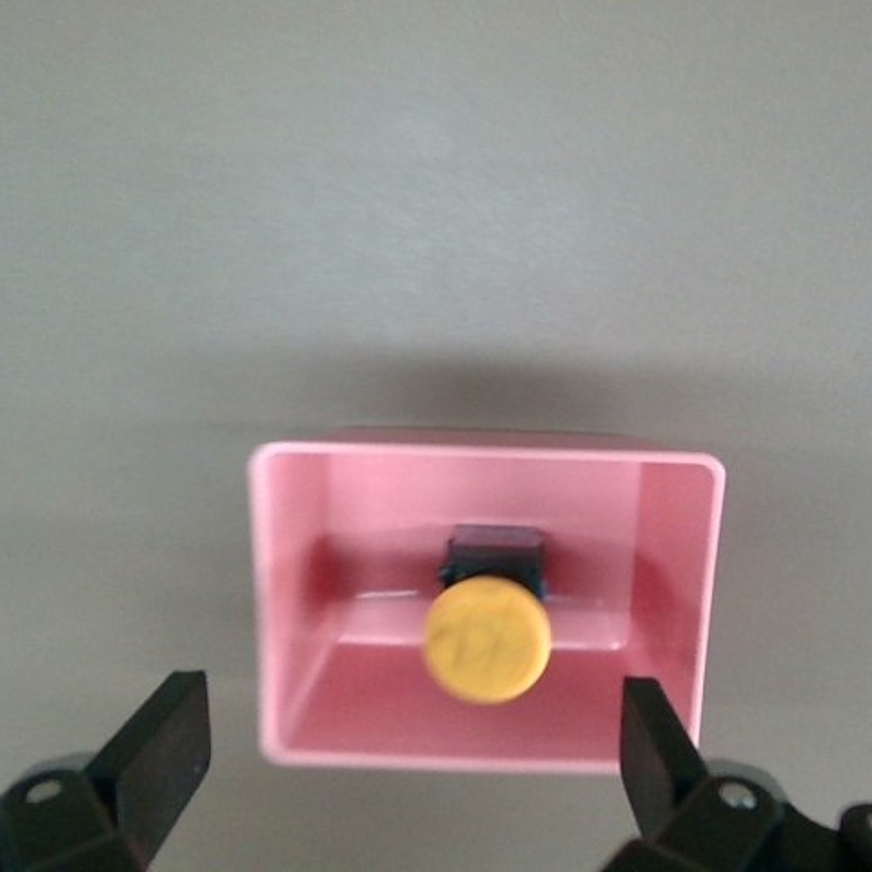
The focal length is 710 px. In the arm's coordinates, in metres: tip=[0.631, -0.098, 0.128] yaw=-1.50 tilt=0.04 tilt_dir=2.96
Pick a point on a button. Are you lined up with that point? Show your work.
Button: pixel (485, 640)
Where the gripper would land: (432, 609)
Gap right in the picture ≈ 0.016 m
Gap up in the picture ≈ -0.009 m
Picture right, in the arm's axes = (cos(yaw), sin(yaw)) = (cos(-1.50), sin(-1.50)) = (0.071, -0.997)
Picture up, in the arm's axes = (-sin(yaw), cos(yaw)) = (0.997, 0.071)
Move = gap right × picture right + gap up × picture up = 0.016 × (0.071, -0.997) + (-0.009) × (0.997, 0.071) = (-0.008, -0.017) m
New position = tip + move = (0.631, -0.098) + (-0.008, -0.017) = (0.623, -0.115) m
Distance to move = √((-0.008)² + (-0.017)²) = 0.019 m
Lined up (within 0.02 m)? 0.019 < 0.02, so yes
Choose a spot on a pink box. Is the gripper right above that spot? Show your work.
Pink box: pixel (278, 598)
Where the gripper would land: (432, 609)
Gap right in the picture ≈ -0.051 m
Gap up in the picture ≈ -0.002 m
Picture right, in the arm's axes = (cos(yaw), sin(yaw)) = (cos(-1.50), sin(-1.50)) = (0.071, -0.997)
Picture up, in the arm's axes = (-sin(yaw), cos(yaw)) = (0.997, 0.071)
Move = gap right × picture right + gap up × picture up = -0.051 × (0.071, -0.997) + (-0.002) × (0.997, 0.071) = (-0.006, 0.051) m
New position = tip + move = (0.631, -0.098) + (-0.006, 0.051) = (0.625, -0.047) m
Distance to move = √((-0.006)² + 0.051²) = 0.051 m
Lined up (within 0.02 m)? 0.051 ≥ 0.02, so no
